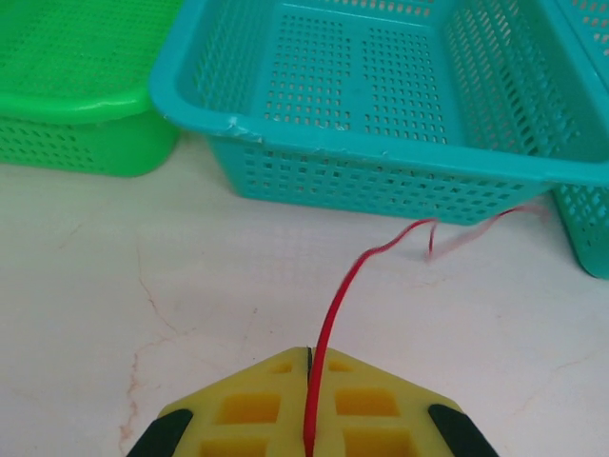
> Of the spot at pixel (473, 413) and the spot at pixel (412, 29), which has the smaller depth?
The spot at pixel (473, 413), by the look of it.
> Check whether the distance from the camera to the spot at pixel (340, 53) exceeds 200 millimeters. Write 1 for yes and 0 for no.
1
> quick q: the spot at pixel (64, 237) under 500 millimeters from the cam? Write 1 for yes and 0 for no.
1
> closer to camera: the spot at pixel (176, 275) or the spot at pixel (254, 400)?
Looks like the spot at pixel (254, 400).
